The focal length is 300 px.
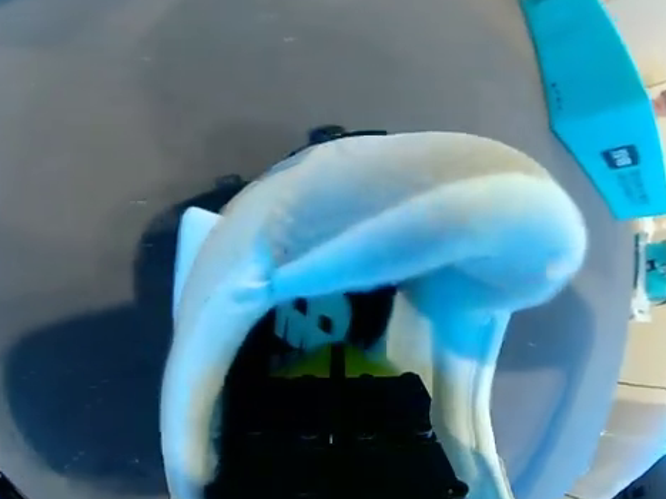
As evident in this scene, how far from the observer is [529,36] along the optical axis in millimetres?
287

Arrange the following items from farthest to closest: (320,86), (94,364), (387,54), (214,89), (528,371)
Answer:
(528,371)
(387,54)
(320,86)
(214,89)
(94,364)

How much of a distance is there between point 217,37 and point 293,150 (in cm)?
7.8

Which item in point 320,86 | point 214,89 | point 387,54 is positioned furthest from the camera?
point 387,54

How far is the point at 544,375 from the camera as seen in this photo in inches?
9.41

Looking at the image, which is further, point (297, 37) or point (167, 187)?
point (297, 37)

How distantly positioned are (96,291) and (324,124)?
0.136 metres

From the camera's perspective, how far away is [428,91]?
178 mm

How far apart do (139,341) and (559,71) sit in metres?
0.475

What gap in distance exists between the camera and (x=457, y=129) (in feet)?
0.613

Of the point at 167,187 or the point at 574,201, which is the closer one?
the point at 167,187

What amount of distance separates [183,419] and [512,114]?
1.026ft

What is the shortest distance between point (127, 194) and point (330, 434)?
118 millimetres

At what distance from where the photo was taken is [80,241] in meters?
0.096

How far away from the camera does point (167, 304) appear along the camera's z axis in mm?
112

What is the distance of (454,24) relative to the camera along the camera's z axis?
0.663ft

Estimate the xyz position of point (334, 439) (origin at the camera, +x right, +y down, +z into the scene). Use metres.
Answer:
(0.000, 0.047, 0.063)

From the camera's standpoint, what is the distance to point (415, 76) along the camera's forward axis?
0.570ft

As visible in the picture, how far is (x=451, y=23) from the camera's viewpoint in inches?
7.89

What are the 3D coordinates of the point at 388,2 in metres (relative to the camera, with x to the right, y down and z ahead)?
(0.042, -0.190, 0.170)

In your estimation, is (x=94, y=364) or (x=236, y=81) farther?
(x=236, y=81)

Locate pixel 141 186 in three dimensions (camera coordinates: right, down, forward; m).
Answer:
(-0.083, -0.026, 0.109)

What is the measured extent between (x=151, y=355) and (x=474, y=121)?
0.825 feet
